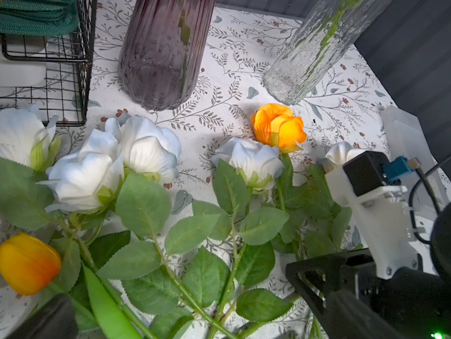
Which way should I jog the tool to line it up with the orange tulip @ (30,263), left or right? Left.
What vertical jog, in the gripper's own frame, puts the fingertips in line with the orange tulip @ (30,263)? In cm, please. 6.5 cm down.
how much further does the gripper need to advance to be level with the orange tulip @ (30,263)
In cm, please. 7.7 cm.
